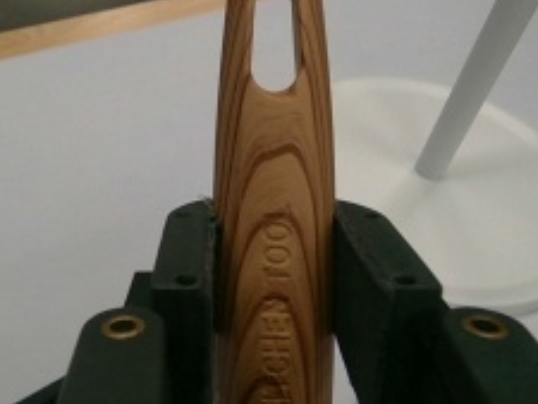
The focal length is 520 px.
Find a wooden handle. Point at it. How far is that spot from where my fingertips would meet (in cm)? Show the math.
Where the fingertips would meet: at (262, 249), depth ≈ 11.4 cm
Wooden handle: at (276, 147), depth ≈ 9.4 cm
Ahead = object depth − fingertip depth = 9.4 − 11.4 = -2.0 cm
Right of the fingertips ≈ 0.1 cm
Down from the fingertips ≈ -2.0 cm
Straight-line distance = √(ahead² + right² + down²) = √((-2.0)² + 0.1² + (-2.0)²) = 2.8 cm
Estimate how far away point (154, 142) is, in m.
0.350
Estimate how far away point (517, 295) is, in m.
0.279
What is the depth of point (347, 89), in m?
0.394
